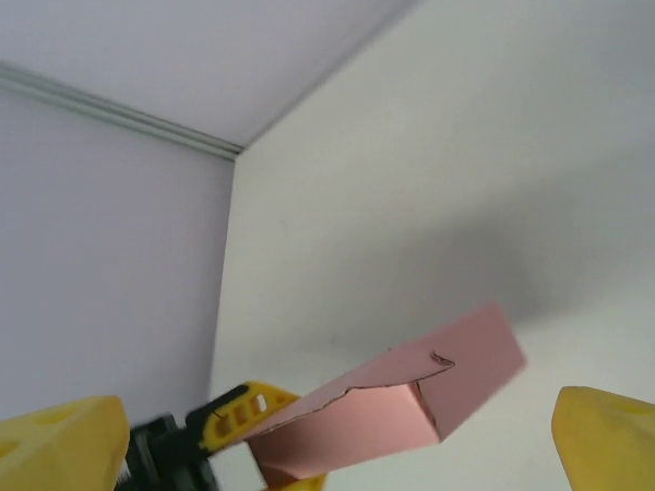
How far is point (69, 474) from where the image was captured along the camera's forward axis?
3.00 inches

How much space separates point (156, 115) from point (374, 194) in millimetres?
507

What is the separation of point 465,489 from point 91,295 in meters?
0.615

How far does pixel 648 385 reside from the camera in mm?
239

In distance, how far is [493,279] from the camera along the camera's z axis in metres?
0.333

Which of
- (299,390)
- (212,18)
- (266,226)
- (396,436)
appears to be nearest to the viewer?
(396,436)

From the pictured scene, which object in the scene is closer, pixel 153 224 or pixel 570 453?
pixel 570 453

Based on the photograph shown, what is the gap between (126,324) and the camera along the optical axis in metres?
0.707

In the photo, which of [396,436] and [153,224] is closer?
[396,436]

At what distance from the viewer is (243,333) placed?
26.96 inches

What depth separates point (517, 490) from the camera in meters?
0.286

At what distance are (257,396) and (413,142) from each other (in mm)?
296

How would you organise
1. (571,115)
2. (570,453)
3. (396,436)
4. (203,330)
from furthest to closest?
1. (203,330)
2. (571,115)
3. (396,436)
4. (570,453)

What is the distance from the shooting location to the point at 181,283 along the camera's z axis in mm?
765

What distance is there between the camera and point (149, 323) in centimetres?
72.7

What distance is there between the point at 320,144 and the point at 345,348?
0.288m

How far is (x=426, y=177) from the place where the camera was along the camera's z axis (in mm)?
416

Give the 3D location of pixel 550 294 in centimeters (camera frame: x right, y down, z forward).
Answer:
(15.6, 3.4, 29.5)

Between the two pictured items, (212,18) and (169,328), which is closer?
(212,18)

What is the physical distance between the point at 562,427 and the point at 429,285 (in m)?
0.300

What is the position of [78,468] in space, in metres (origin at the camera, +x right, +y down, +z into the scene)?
(-0.046, 0.041, 0.079)

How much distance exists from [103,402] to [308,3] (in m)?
0.588

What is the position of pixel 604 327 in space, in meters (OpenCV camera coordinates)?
(0.174, 0.052, 0.263)
